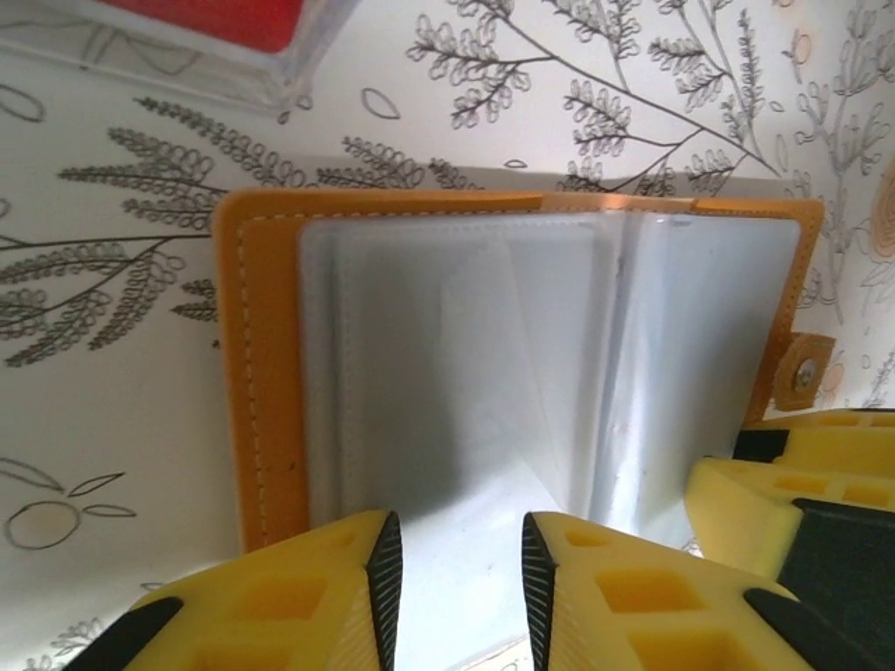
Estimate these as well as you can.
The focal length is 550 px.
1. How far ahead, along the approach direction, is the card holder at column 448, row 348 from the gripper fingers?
1.8 cm
